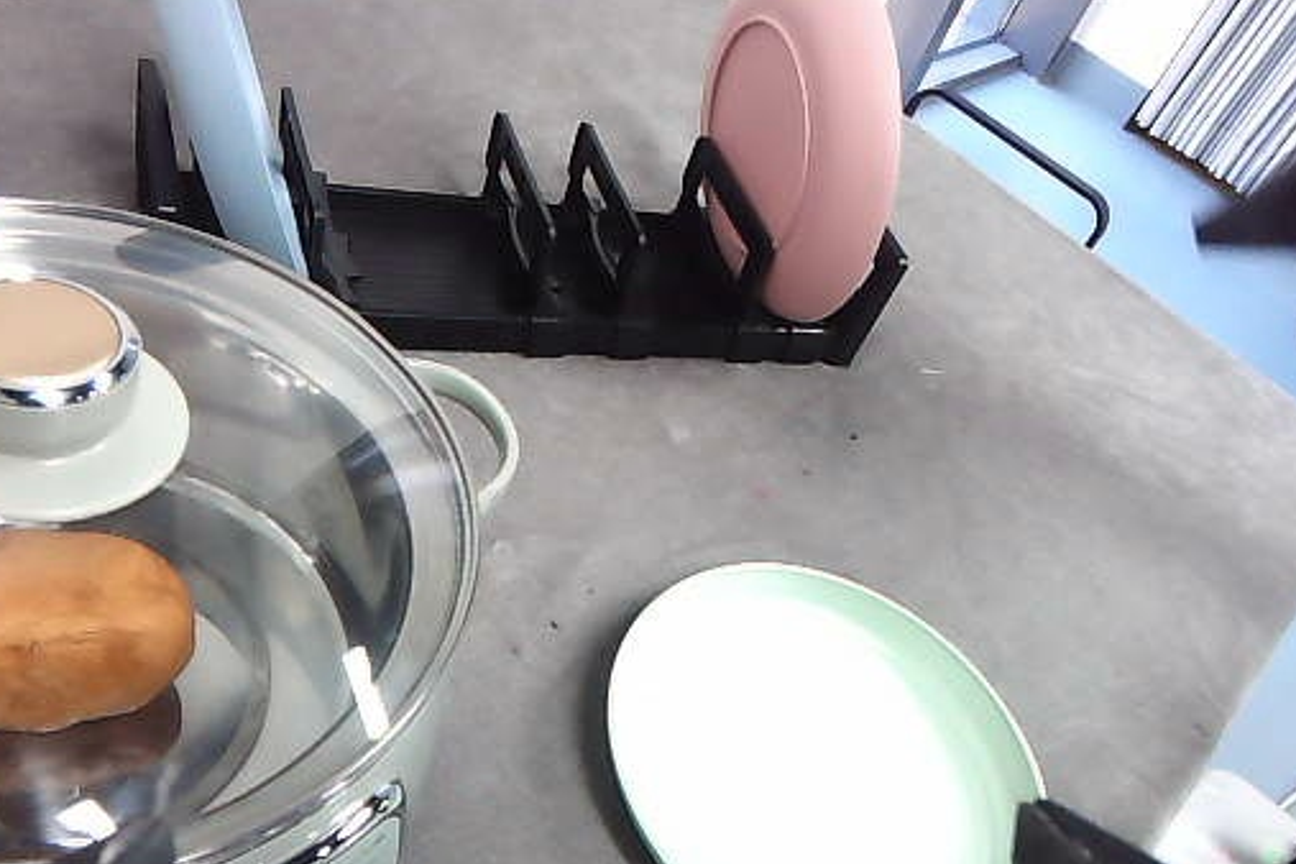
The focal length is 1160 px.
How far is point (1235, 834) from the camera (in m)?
0.568
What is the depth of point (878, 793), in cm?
51.6
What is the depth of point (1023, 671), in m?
0.596
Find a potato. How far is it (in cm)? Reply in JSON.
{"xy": [19, 630], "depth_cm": 33.5}
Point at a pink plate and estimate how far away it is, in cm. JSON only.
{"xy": [801, 98], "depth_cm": 58.7}
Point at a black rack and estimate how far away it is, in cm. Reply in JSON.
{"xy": [489, 272], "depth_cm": 66.3}
